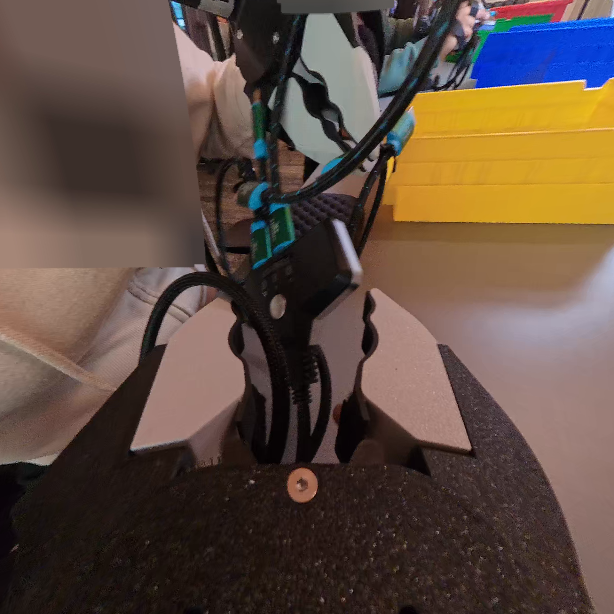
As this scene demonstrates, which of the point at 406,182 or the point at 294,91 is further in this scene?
the point at 406,182

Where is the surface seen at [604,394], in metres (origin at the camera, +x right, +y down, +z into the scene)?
(0.205, 0.060, 0.178)

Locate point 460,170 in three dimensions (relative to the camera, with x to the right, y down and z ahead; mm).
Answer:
(167, -148, 281)

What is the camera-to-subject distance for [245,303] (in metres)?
0.10

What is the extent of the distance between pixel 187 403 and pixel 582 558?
0.668 feet

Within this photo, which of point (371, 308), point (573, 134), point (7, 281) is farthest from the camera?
point (573, 134)

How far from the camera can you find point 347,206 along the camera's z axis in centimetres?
34.7

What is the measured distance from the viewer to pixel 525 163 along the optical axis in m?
0.26

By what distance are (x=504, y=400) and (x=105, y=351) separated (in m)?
0.31

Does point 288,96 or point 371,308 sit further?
point 288,96

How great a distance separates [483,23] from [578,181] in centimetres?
72.6

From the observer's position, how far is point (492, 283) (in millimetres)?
257

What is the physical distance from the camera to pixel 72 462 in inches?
2.22

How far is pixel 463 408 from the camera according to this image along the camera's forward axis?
0.07 meters

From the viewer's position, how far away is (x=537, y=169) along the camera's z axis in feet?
0.88

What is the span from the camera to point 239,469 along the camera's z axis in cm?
5.2

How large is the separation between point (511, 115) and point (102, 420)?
57.8 cm
